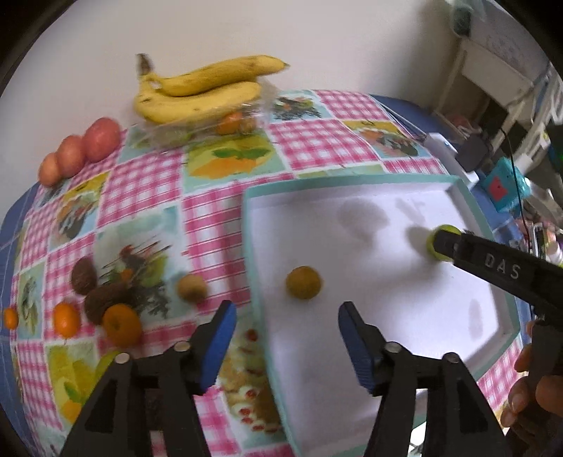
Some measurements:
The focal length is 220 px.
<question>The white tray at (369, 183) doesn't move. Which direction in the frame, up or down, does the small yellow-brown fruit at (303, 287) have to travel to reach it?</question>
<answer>up</answer>
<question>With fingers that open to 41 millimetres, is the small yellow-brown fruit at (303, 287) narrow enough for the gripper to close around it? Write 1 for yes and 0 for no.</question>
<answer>1</answer>
